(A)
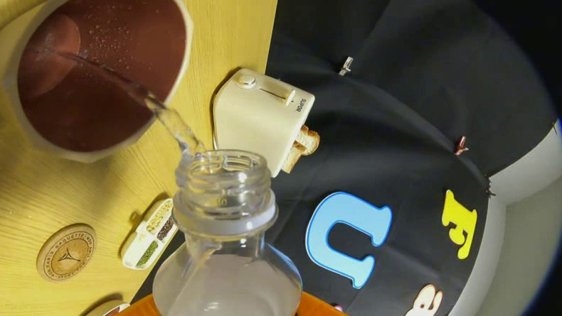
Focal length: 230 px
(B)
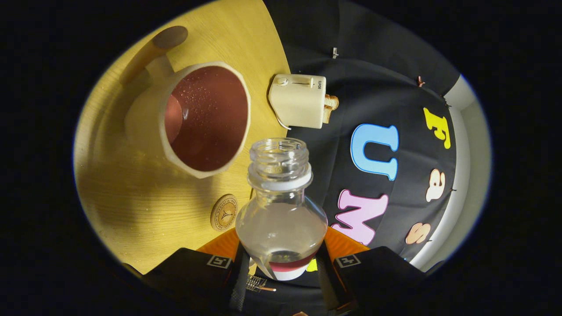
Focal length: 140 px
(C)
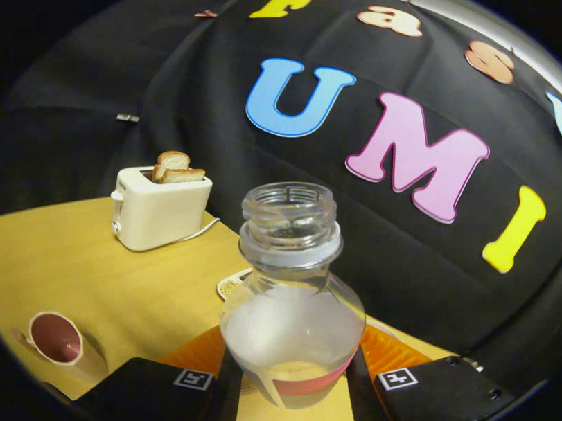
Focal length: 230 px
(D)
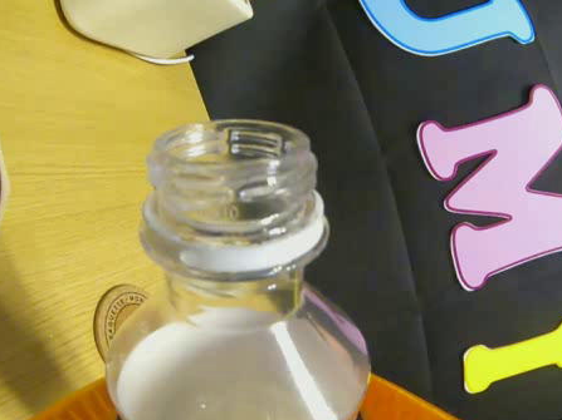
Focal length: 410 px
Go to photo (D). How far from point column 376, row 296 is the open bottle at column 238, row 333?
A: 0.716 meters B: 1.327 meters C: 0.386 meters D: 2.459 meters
A
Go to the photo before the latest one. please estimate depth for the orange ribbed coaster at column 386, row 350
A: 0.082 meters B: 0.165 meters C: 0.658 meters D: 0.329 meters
A
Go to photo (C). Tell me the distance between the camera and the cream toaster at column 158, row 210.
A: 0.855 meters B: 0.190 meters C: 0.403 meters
C
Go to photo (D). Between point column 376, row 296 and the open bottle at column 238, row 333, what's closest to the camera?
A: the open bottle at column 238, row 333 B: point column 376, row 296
A
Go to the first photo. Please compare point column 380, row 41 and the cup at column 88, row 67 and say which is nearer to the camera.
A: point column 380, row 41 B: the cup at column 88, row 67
B
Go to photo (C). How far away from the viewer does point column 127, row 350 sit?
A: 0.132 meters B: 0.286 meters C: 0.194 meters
C
